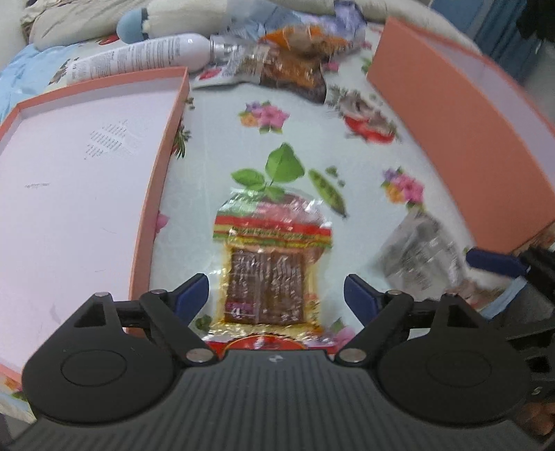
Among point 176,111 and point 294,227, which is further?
point 176,111

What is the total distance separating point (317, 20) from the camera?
405 millimetres

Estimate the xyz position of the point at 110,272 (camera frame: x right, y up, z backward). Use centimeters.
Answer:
(-13.0, -4.2, -17.0)

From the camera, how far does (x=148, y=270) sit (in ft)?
0.56

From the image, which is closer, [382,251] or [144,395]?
[144,395]

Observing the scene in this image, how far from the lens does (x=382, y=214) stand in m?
0.23

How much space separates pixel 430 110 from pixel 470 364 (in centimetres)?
30.4

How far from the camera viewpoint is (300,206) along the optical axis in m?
0.22

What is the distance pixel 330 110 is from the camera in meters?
0.30

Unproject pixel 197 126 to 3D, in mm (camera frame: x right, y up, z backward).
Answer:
(-86, 99, -261)

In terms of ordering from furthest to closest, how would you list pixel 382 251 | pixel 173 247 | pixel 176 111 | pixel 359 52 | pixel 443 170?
pixel 359 52, pixel 443 170, pixel 176 111, pixel 382 251, pixel 173 247

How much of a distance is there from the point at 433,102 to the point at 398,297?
10.70 inches

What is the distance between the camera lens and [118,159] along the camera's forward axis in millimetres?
223

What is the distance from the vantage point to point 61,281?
155 mm

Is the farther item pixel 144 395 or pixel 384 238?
pixel 384 238

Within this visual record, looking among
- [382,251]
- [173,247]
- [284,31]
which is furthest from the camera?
[284,31]

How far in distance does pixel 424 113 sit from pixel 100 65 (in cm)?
43.2

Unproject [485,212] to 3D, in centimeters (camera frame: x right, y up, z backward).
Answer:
(22.0, 0.6, -20.7)

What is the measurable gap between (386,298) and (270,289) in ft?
0.33

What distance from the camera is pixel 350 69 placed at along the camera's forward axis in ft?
1.22

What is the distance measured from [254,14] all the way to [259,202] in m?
0.35

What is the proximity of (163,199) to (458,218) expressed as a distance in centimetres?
30.6

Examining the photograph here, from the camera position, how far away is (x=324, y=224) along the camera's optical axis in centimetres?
21.6
